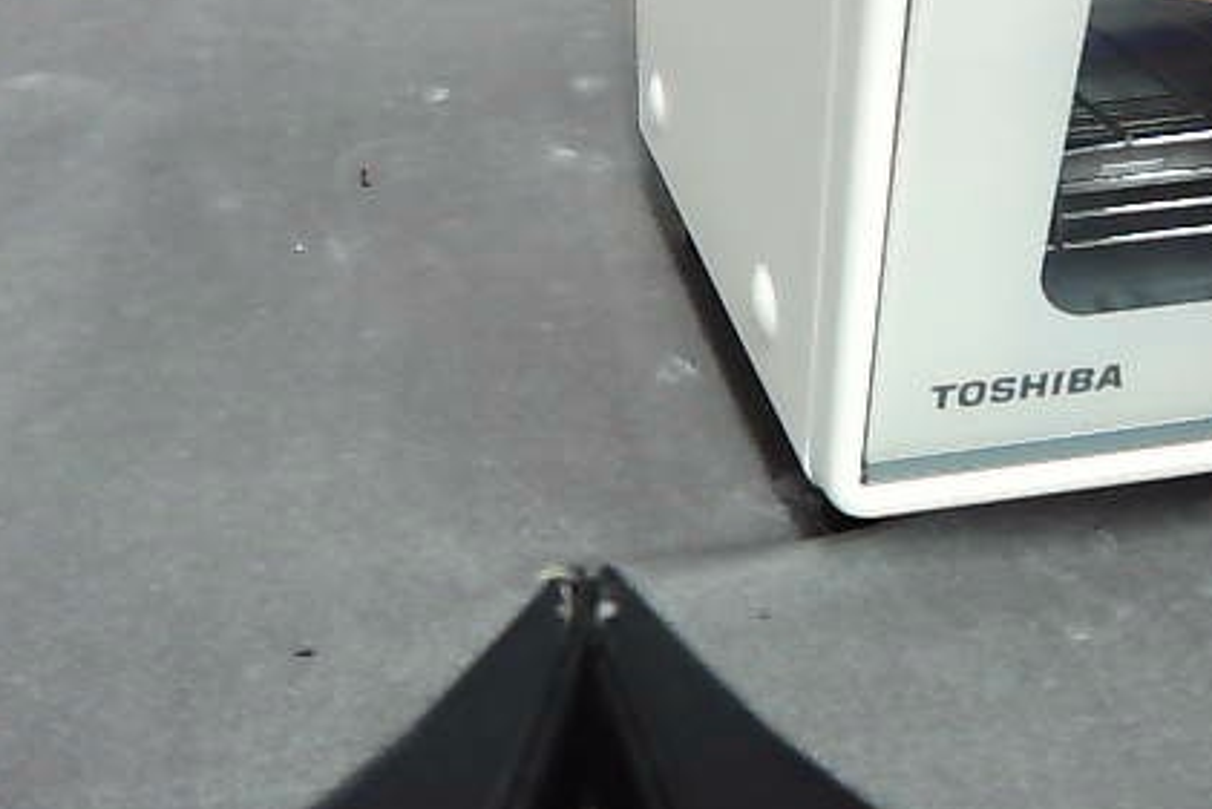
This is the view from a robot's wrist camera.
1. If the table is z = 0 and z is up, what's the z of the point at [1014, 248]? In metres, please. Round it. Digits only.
0.09
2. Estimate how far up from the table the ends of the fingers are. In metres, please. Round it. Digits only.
0.12
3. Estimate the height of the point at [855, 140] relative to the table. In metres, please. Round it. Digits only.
0.11
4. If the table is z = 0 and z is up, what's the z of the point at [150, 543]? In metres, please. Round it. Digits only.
0.00
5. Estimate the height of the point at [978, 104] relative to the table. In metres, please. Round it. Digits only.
0.12
